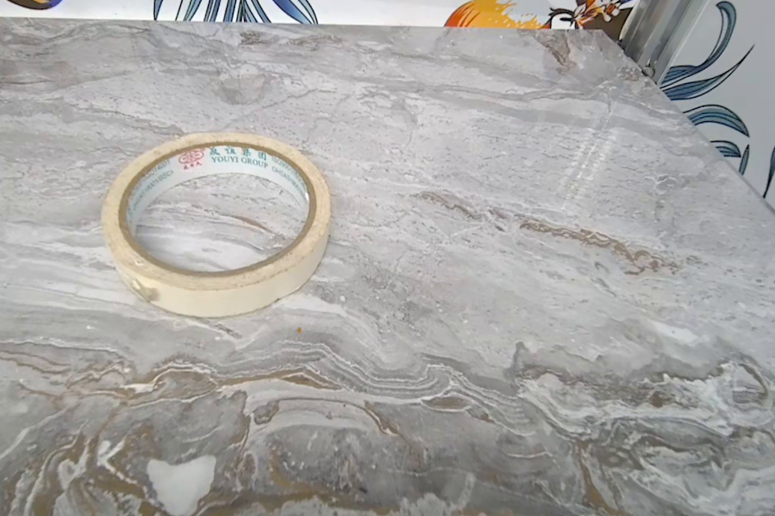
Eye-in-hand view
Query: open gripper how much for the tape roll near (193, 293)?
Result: 9.3 centimetres
